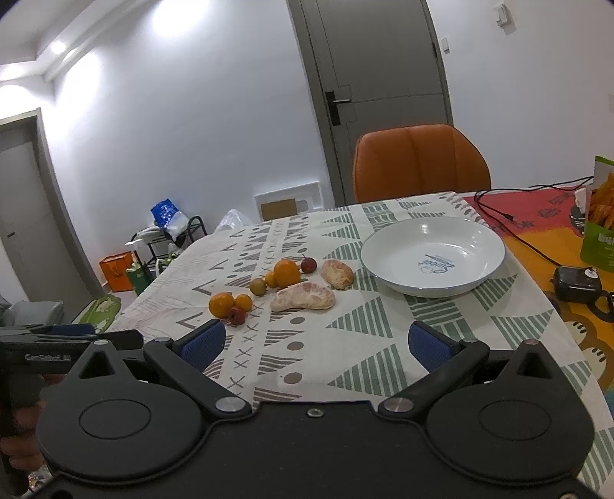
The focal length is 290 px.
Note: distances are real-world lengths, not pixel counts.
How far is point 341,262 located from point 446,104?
5.632 feet

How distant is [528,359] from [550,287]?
0.330 m

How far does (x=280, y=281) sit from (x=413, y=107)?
1681 millimetres

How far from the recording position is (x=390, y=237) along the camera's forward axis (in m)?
0.448

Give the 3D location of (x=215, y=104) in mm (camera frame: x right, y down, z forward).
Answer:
(-681, -1013, 1679)

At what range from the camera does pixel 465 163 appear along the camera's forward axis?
83.1 centimetres

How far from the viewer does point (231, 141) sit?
179.4 cm

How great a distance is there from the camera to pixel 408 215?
56.9 cm

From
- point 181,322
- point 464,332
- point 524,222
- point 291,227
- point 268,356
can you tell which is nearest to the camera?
point 464,332

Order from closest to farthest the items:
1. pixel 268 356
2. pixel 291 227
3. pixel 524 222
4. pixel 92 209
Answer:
pixel 268 356, pixel 524 222, pixel 291 227, pixel 92 209

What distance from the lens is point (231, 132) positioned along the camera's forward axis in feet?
5.793

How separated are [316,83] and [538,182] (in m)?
1.391

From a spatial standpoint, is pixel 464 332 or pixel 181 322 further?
pixel 181 322

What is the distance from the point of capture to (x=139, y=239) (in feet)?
6.358

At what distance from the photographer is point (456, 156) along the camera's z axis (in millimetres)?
846

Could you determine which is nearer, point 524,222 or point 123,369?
point 123,369

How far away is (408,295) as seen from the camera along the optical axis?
0.351 m

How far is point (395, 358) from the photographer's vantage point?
0.867 ft

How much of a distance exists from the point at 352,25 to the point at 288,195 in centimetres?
125.2

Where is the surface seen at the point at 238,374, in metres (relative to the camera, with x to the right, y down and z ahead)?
(-0.084, 0.133, 0.286)

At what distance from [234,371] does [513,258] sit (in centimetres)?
39.1

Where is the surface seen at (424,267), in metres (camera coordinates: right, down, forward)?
(0.156, 0.020, 0.393)

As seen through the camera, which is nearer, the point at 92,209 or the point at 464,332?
the point at 464,332
